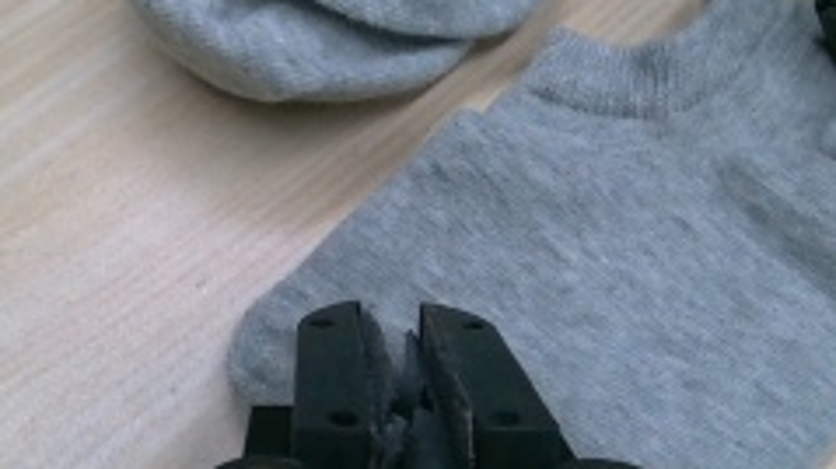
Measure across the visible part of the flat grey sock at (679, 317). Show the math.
Real size: about 8.0 cm
Edges: (456, 124), (829, 447)
Apparent size = sqrt((829 - 456)^2 + (447 - 124)^2) = 493 px
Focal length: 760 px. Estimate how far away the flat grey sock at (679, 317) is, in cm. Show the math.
Depth = focal length * real size / apparent size = 760 * 8.0 / 493 = 12.3 cm
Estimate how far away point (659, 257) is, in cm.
12.8
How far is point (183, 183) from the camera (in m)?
0.136
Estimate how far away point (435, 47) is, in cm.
14.4
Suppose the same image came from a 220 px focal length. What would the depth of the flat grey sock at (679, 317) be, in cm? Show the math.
Depth = focal length * real size / apparent size = 220 * 8.0 / 493 = 3.6 cm
